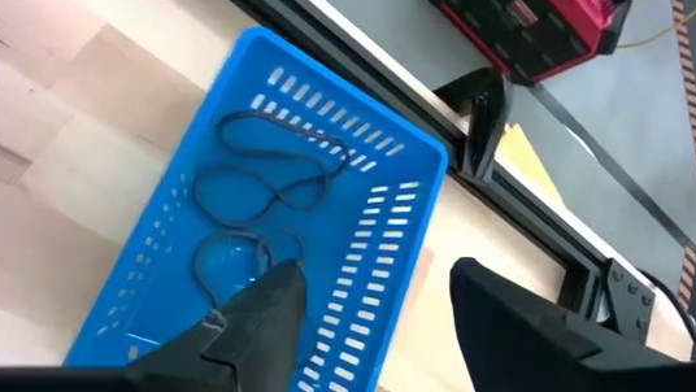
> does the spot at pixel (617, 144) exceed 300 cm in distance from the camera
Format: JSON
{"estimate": false}
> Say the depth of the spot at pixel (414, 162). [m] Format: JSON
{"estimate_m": 0.223}
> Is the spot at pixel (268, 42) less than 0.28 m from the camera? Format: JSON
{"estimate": true}
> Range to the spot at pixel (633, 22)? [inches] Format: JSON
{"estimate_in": 80.3}
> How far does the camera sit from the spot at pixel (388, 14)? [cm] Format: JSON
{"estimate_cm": 134.2}
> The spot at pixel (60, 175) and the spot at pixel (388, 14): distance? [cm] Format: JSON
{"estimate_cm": 131.0}
